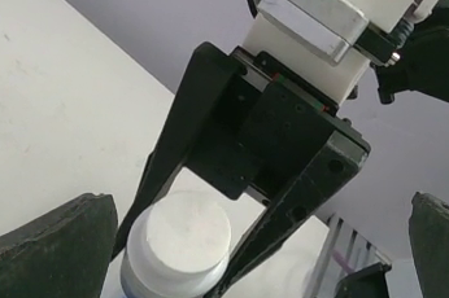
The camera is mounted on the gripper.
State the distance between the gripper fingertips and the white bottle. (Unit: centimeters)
8.5
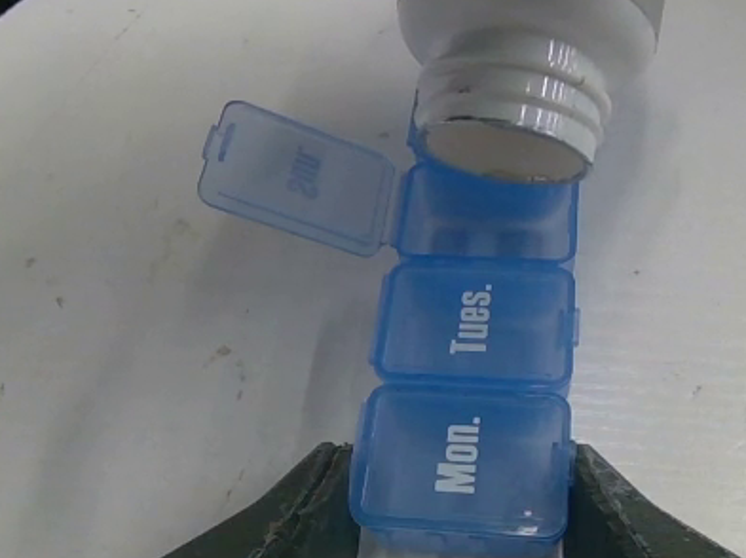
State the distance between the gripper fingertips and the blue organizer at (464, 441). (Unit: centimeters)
1.6
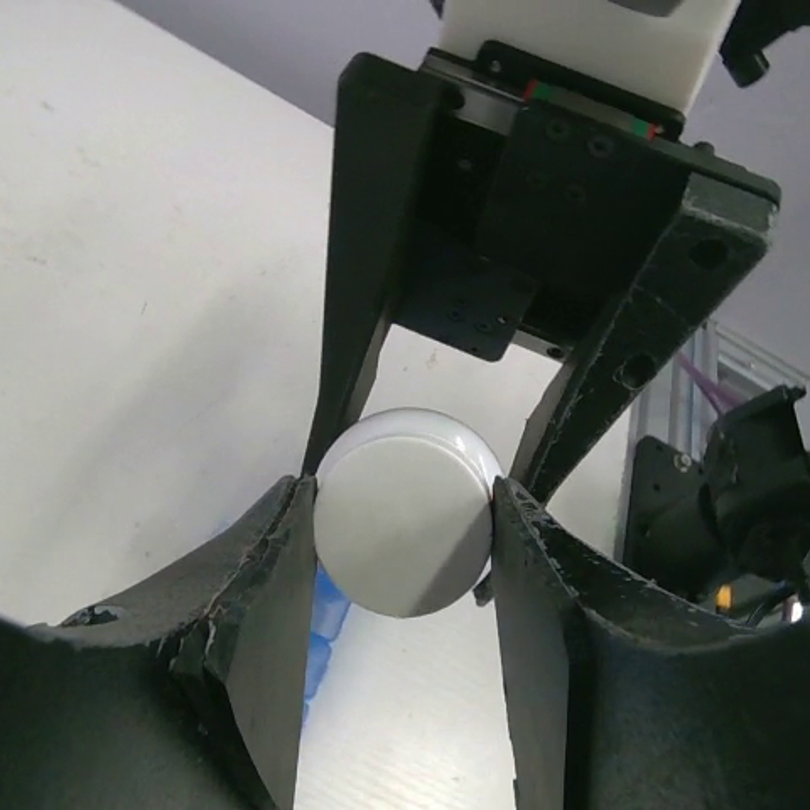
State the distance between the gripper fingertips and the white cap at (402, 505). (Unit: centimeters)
1.0
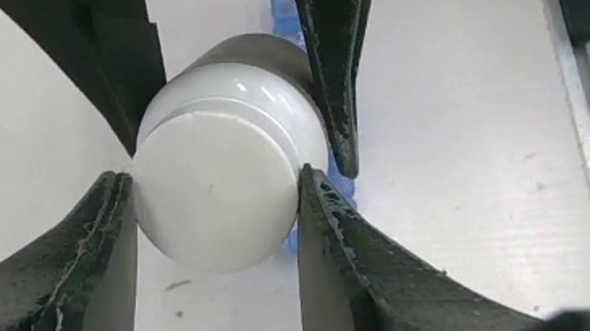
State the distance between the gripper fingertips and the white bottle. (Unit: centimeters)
1.8
